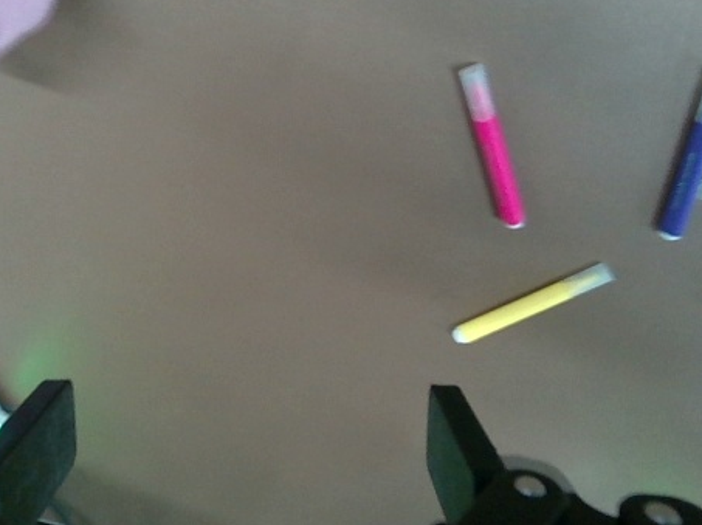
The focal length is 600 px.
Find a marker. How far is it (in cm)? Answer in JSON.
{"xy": [597, 276], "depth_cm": 46.9}
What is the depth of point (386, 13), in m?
0.369
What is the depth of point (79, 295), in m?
0.505
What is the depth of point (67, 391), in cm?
15.1
